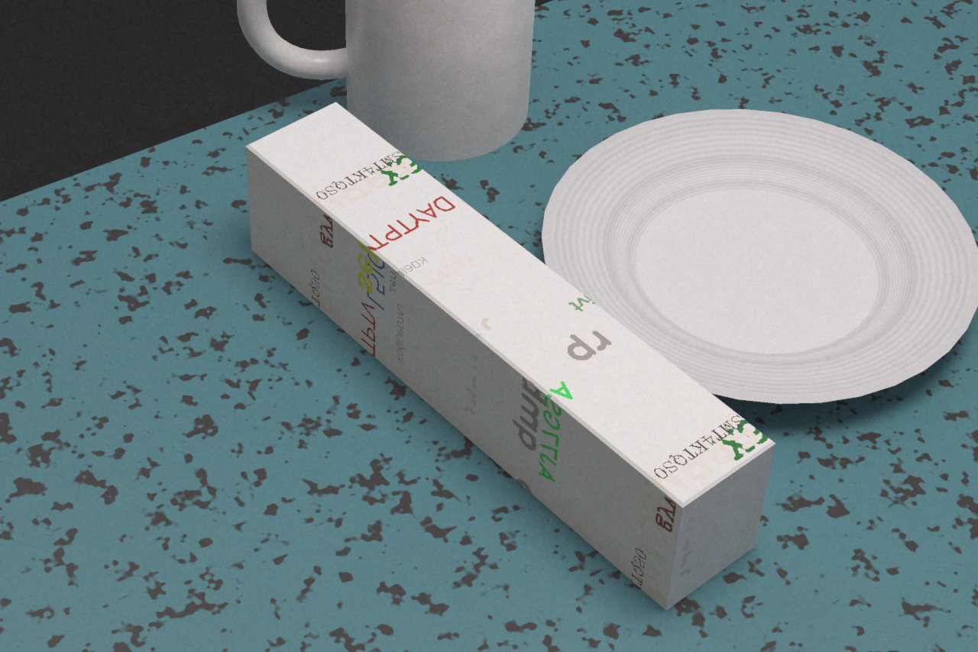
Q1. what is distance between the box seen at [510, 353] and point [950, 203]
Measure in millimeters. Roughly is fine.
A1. Estimated: 186 mm.

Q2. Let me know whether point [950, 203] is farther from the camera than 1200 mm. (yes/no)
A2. no

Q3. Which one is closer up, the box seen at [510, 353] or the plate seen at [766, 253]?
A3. That would be the box.

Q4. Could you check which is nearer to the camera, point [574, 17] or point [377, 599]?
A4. Pretty sure it's point [377, 599].

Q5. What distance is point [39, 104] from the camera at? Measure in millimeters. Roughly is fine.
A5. About 1848 mm.

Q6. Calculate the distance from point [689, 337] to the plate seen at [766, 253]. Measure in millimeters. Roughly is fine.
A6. I'd say 52 mm.

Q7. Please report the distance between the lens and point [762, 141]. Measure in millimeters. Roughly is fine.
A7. Roughly 685 mm.

